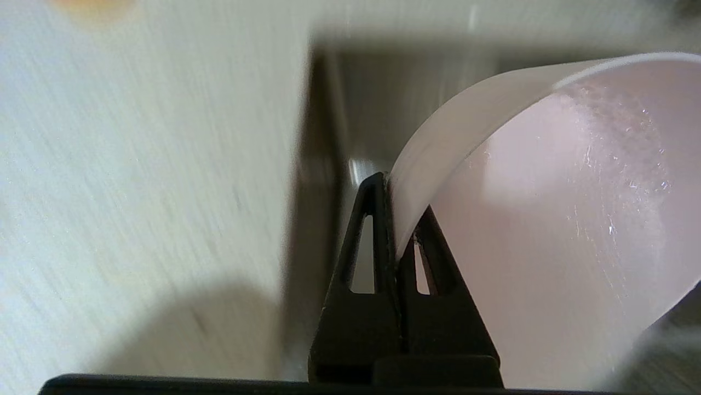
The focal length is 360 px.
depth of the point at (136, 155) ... 22.0 cm.
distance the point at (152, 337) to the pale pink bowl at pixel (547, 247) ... 20.2 cm.
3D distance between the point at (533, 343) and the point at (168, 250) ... 19.1 cm.
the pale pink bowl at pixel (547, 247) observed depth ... 15.3 cm.
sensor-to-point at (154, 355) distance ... 18.8 cm.
